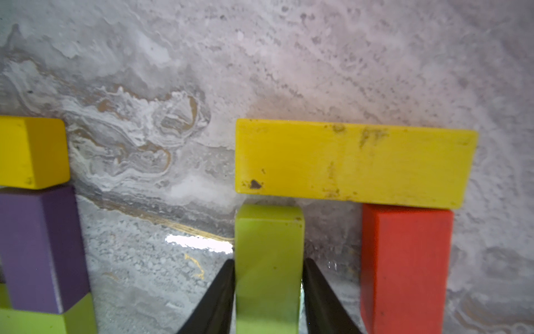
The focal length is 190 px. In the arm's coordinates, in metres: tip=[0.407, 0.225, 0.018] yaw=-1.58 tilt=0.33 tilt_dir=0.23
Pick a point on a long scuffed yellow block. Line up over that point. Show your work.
Long scuffed yellow block: at (353, 162)
Spot straight below the gripper: (268, 270)
Gap right in the picture ≈ 0.034 m
Gap up in the picture ≈ 0.054 m
Picture right, in the arm's axes = (cos(yaw), sin(yaw)) = (cos(-1.58), sin(-1.58)) = (-0.009, -1.000)
Picture up, in the arm's axes = (-sin(yaw), cos(yaw)) = (1.000, -0.009)
Move = gap right × picture right + gap up × picture up = 0.034 × (-0.009, -1.000) + 0.054 × (1.000, -0.009) = (0.054, -0.034) m
Target = tip + move = (0.407, 0.225) + (0.054, -0.034) = (0.461, 0.191) m
Distance to move = √(0.054² + (-0.034)²) = 0.064 m
Already lined up (within 0.02 m)? 0.064 ≥ 0.02, so no
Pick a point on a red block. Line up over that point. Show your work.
Red block: at (404, 260)
Spot straight below the gripper: (268, 270)
Gap right in the picture ≈ 0.057 m
Gap up in the picture ≈ 0.017 m
Picture right, in the arm's axes = (cos(yaw), sin(yaw)) = (cos(-1.58), sin(-1.58)) = (-0.009, -1.000)
Picture up, in the arm's axes = (-sin(yaw), cos(yaw)) = (1.000, -0.009)
Move = gap right × picture right + gap up × picture up = 0.057 × (-0.009, -1.000) + 0.017 × (1.000, -0.009) = (0.016, -0.057) m
Target = tip + move = (0.407, 0.225) + (0.016, -0.057) = (0.423, 0.168) m
Distance to move = √(0.016² + (-0.057)²) = 0.059 m
Already lined up (within 0.02 m)? 0.059 ≥ 0.02, so no
